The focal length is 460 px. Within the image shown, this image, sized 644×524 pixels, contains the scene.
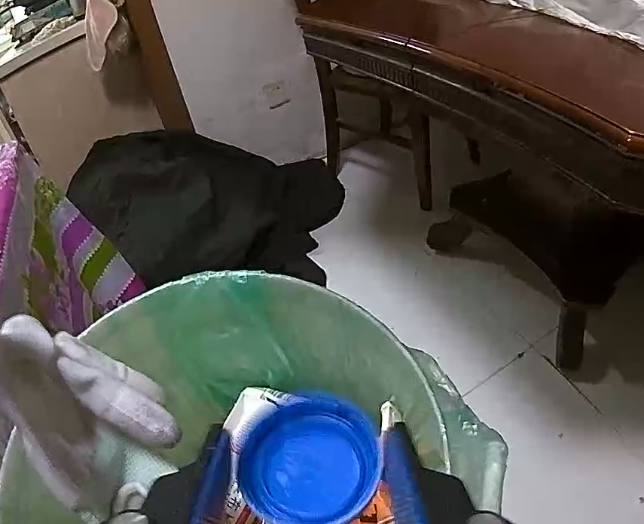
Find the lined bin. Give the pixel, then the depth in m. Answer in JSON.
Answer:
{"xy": [250, 300], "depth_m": 0.288}

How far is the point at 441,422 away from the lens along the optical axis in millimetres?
190

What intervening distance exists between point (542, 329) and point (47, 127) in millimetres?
1738

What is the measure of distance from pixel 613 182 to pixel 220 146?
1365mm

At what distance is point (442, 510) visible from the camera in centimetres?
8.1

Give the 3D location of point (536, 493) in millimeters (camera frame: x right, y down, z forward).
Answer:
(440, 451, 772)

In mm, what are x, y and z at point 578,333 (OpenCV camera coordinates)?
(591, 148, 935)

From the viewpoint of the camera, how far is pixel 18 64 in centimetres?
126.7

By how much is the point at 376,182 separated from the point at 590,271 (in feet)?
2.87

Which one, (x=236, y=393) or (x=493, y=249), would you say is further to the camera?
(x=493, y=249)

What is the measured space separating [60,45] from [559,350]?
1797 mm

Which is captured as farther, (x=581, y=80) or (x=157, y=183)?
(x=157, y=183)

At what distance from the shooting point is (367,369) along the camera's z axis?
264 millimetres

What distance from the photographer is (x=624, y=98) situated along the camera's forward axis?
0.36m

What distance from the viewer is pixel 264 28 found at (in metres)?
1.43

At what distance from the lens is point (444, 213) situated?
1442 millimetres

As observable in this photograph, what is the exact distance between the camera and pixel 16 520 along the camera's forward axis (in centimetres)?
18.4

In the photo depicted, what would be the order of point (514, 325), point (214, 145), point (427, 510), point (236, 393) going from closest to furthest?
point (427, 510) → point (236, 393) → point (514, 325) → point (214, 145)
